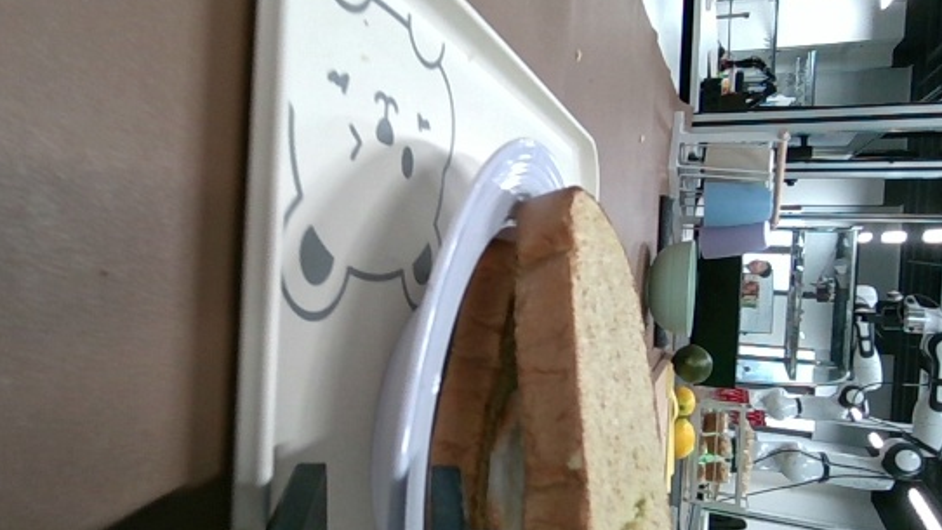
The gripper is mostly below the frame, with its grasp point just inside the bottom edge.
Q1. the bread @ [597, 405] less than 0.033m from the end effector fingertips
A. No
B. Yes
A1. A. No

